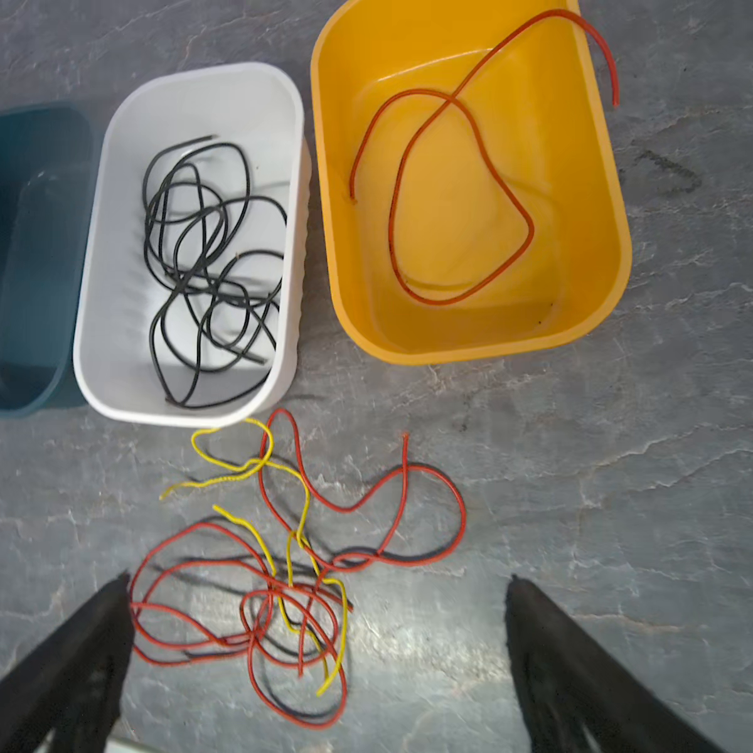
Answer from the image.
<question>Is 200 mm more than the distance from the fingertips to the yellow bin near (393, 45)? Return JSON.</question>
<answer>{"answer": false}</answer>
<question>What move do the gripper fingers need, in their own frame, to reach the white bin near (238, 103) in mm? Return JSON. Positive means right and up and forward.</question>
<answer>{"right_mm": -59, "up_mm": 108, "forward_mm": 322}</answer>
